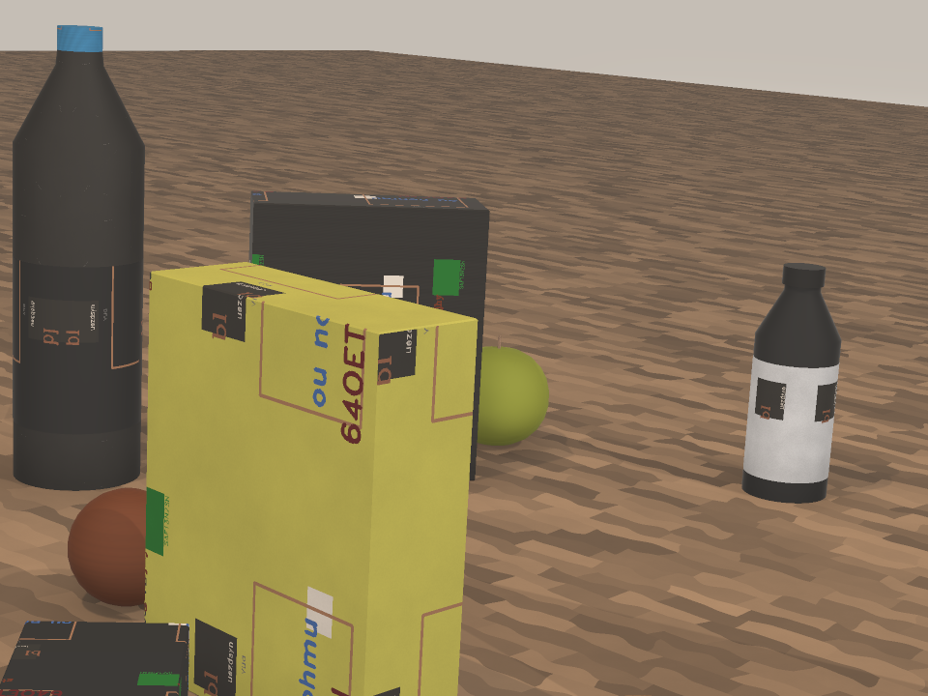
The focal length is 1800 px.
Operator: Report the point-to-point distance between the bottle at (793,392) and the box at (306,482).
Options: 0.31 m | 0.54 m
Robot: 0.54 m
Operator: Out of the box at (306,482) and the ball at (111,547), which is closer in?
Options: the box | the ball
Robot: the box
Operator: In this picture, how far from the camera is the bottle at (793,392)?
Options: 1.27 m | 2.21 m | 6.65 m | 3.83 m
Robot: 1.27 m
Operator: Work out how far the spot at (486,333) is from the camera's viewpoint.
Options: 14.62 m | 7.30 m | 3.65 m | 1.82 m
Robot: 1.82 m
Operator: Along the viewing direction, how far away is the spot at (822,178)?
Options: 3.40 m | 1.84 m
Robot: 3.40 m
